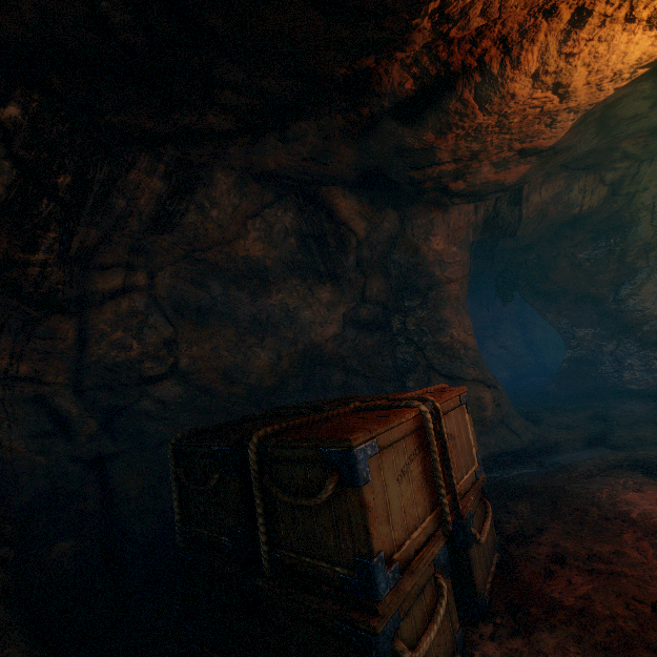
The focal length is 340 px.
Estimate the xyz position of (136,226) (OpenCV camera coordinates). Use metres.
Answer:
(-2.59, -1.38, 4.51)

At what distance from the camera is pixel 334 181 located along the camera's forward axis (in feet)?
18.5

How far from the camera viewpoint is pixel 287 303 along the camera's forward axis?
6.54m

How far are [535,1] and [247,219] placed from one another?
13.7 ft

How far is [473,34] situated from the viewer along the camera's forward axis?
3.04 m

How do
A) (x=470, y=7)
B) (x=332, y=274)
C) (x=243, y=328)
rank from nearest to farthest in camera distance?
1. (x=470, y=7)
2. (x=243, y=328)
3. (x=332, y=274)

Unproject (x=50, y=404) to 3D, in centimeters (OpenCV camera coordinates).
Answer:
(-356, 97, 430)

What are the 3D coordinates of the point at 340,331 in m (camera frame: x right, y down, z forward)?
(0.24, 0.06, 7.03)

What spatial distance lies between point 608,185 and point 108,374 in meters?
10.3

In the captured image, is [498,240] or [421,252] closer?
[421,252]

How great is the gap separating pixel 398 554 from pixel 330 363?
5.25 meters

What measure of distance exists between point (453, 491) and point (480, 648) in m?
0.99

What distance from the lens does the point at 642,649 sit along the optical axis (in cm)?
219

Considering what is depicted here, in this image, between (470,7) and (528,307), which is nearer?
(470,7)

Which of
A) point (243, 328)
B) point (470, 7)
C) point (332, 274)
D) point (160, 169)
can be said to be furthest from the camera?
point (332, 274)

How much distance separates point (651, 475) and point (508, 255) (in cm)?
815

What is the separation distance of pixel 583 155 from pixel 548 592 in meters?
7.00

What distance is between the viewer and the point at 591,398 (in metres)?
9.24

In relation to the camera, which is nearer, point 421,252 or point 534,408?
point 421,252

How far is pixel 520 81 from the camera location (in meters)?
3.39

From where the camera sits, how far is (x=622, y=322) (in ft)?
29.6

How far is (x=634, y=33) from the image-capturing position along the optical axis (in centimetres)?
308

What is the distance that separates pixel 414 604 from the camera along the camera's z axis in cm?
205
